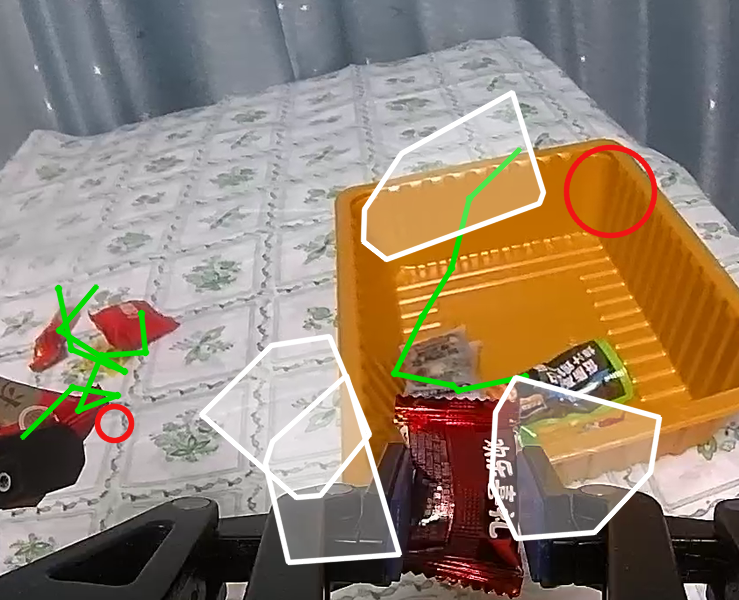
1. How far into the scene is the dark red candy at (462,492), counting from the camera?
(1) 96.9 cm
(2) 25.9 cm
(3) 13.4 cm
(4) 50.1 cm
(3) 13.4 cm
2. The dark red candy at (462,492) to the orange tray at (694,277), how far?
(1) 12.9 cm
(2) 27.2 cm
(2) 27.2 cm
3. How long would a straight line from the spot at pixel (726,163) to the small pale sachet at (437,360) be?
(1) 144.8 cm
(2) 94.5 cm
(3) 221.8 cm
(2) 94.5 cm
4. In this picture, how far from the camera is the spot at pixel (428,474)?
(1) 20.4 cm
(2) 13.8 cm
(2) 13.8 cm
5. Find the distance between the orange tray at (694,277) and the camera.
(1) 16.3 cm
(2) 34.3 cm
(2) 34.3 cm
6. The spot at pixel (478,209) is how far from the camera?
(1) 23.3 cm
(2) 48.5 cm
(2) 48.5 cm
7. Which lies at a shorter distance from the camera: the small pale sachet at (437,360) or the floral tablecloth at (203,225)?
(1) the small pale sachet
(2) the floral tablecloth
(1) the small pale sachet
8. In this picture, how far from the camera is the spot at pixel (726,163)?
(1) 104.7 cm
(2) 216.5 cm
(1) 104.7 cm
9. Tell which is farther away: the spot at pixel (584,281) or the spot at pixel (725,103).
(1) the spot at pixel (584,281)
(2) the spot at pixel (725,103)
(2) the spot at pixel (725,103)
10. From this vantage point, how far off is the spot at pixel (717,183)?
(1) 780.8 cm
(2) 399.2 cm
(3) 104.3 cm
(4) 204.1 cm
(3) 104.3 cm
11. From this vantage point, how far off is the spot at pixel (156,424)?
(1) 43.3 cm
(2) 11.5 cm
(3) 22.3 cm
(1) 43.3 cm
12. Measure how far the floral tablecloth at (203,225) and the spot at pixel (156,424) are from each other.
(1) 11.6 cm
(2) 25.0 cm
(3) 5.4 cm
(2) 25.0 cm
